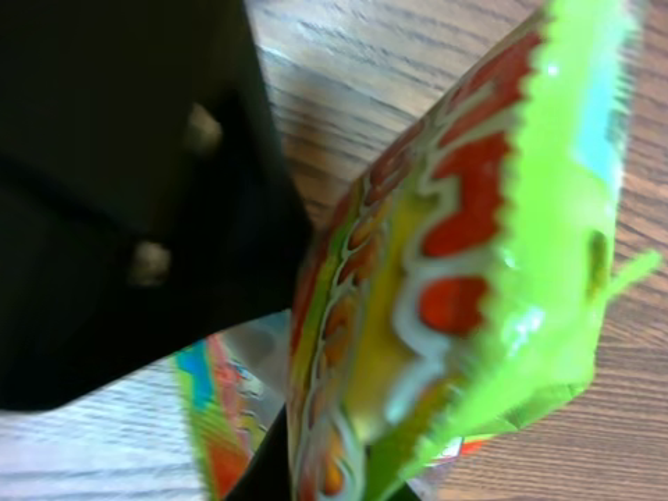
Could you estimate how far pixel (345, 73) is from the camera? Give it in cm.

15.9 centimeters or so.

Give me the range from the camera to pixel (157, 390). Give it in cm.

Roughly 17.0 centimeters.

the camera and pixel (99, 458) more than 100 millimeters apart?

yes

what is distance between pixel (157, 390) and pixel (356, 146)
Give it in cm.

About 11.8 centimeters, straight-line.

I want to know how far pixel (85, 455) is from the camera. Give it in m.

0.169 meters, roughly.

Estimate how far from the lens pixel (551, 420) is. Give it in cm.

The camera is 22.3 centimeters from pixel (551, 420).

